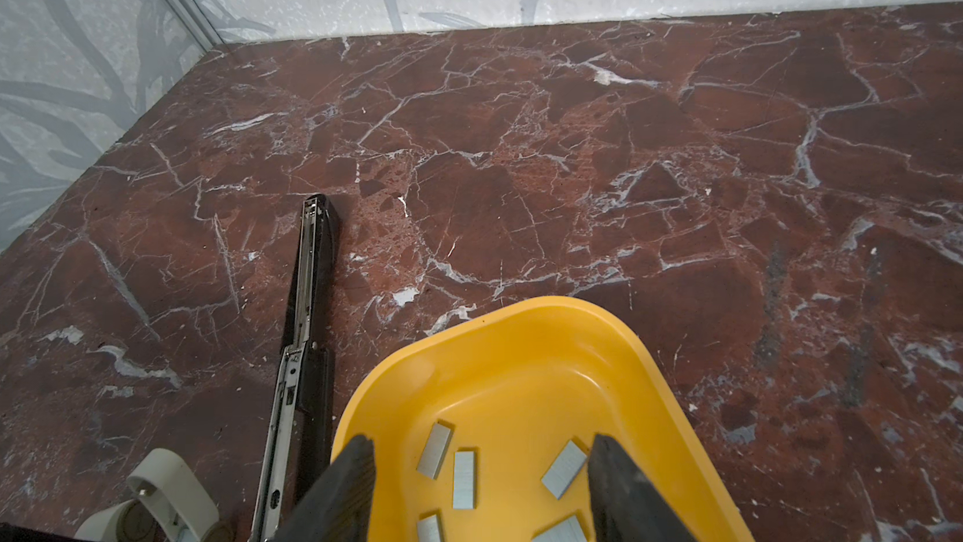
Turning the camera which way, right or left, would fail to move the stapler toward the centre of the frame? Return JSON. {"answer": "right"}
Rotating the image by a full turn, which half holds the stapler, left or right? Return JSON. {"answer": "left"}
